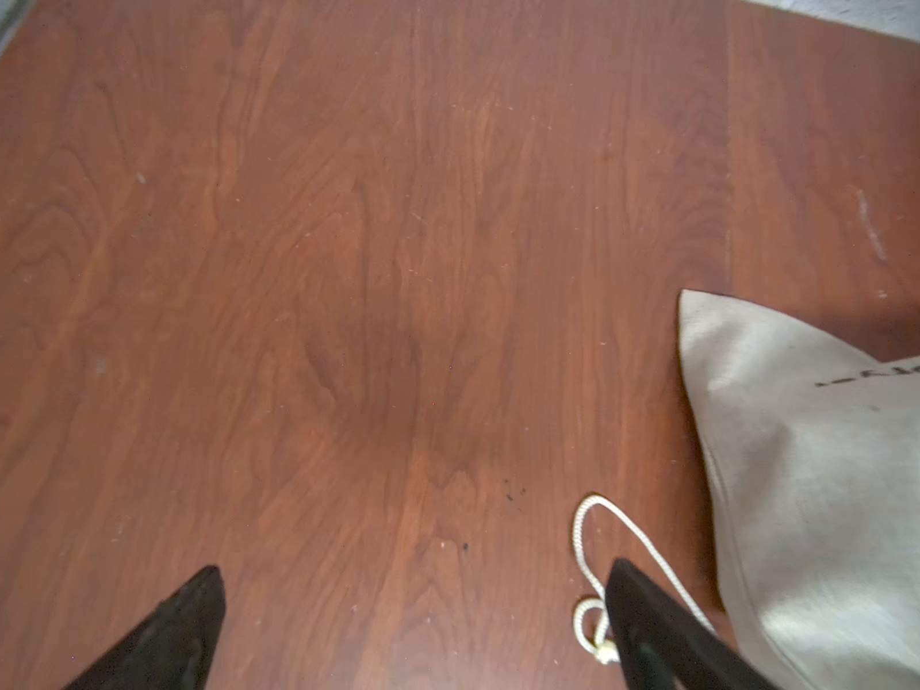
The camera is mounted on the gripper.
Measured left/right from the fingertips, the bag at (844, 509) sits 180 mm right.
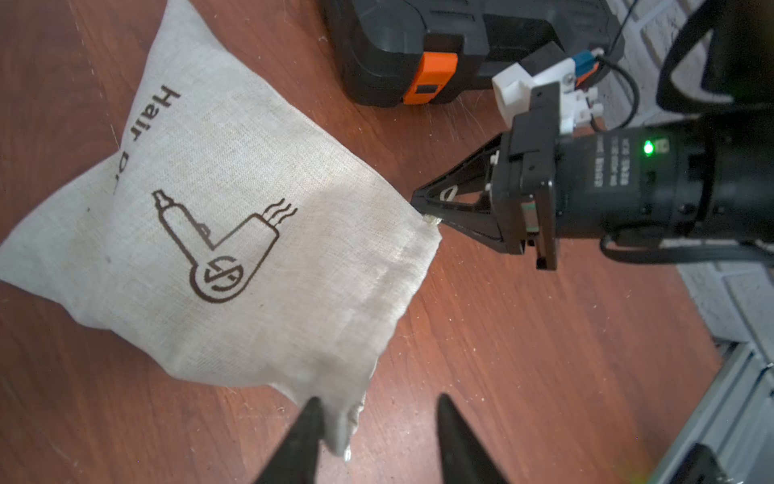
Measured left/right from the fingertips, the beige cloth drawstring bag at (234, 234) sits 96 mm left.
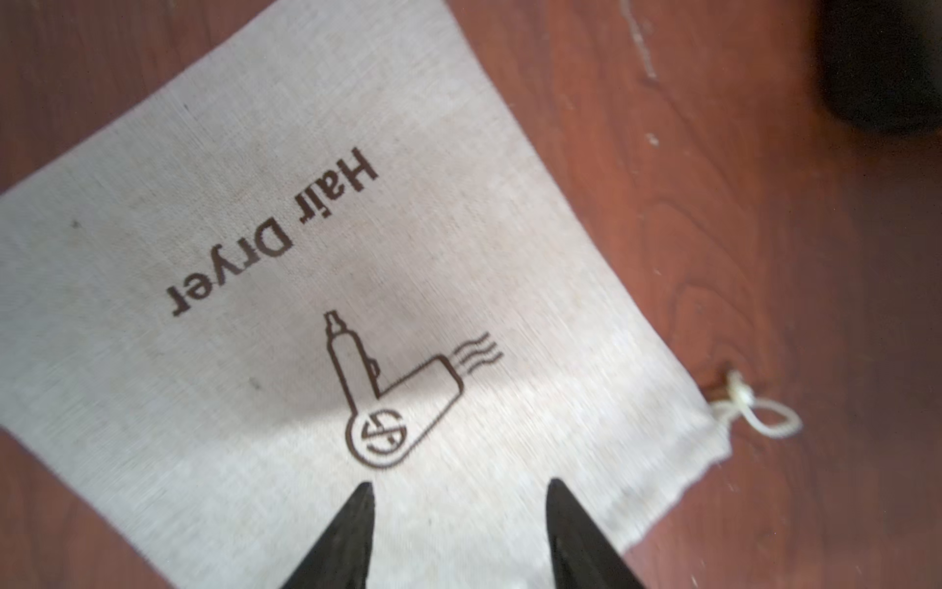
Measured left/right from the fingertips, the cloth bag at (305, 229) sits 63 mm left.
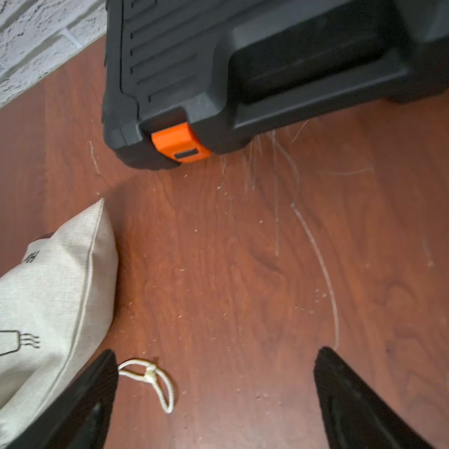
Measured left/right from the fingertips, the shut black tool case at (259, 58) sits 29 mm right.
